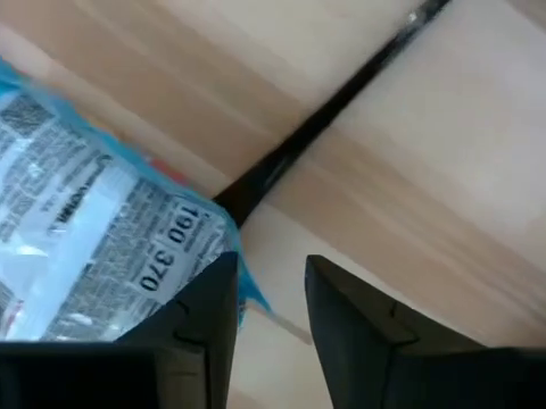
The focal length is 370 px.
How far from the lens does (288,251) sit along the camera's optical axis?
144 mm

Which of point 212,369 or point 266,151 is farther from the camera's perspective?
point 266,151

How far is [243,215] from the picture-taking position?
13.7cm

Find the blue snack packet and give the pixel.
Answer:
(69, 256)

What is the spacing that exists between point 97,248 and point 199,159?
1.87 inches

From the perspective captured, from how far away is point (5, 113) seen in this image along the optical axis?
0.10 m

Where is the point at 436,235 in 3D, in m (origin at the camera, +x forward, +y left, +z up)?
(0.137, -0.058, -0.011)

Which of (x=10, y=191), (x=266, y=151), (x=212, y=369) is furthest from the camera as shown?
(x=266, y=151)

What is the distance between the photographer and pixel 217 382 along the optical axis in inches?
2.78

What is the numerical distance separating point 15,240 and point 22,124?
34mm

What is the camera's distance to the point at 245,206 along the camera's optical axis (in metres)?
0.14

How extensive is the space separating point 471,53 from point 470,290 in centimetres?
8.4

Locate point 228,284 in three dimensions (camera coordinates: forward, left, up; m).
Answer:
(0.081, 0.010, -0.018)

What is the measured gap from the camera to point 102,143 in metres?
0.11

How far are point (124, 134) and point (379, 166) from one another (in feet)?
0.30

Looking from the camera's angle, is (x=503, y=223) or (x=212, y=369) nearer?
(x=212, y=369)

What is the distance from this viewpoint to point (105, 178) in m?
0.11

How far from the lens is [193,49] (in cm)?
11.7
